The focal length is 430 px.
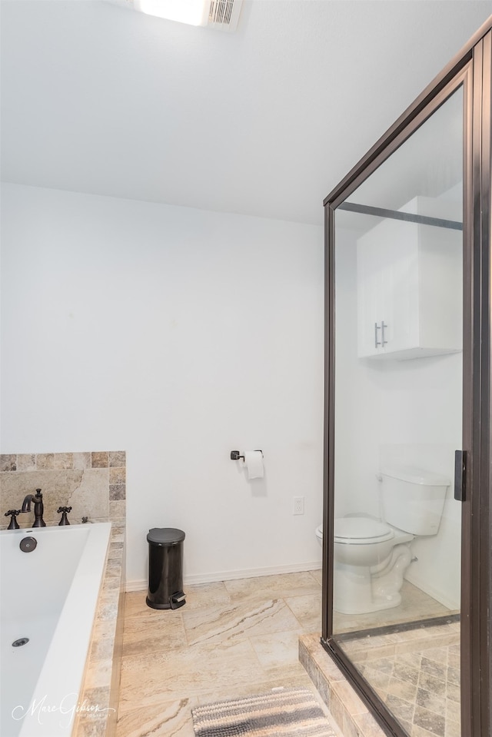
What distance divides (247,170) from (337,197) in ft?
2.21

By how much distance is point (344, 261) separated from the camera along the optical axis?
1.83 metres

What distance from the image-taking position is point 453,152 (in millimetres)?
1188

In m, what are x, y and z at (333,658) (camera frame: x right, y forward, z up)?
(0.36, 1.76, -1.18)

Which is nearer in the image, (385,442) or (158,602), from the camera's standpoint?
(385,442)

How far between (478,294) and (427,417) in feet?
1.30

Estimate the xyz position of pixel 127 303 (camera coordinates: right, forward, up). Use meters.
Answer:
(-0.73, 2.65, 0.40)

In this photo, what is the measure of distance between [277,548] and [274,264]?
1916 mm

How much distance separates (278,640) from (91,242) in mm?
2413

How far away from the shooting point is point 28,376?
2.46 meters

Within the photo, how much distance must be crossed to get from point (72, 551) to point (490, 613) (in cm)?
198

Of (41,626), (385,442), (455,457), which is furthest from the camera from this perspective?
(41,626)

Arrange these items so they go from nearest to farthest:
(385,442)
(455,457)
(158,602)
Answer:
(455,457), (385,442), (158,602)

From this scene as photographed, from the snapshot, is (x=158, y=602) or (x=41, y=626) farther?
(x=158, y=602)

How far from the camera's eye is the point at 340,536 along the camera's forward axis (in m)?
1.80

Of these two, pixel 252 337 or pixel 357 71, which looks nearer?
pixel 357 71

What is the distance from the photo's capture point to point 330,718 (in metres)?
1.58

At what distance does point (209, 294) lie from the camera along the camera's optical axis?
2803 millimetres

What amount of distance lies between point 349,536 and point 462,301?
3.54ft

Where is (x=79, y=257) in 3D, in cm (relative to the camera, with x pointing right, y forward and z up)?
(-100, 258, 67)

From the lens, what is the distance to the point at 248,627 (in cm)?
222

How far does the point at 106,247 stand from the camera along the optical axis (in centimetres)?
262

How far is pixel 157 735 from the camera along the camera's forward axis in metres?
1.52
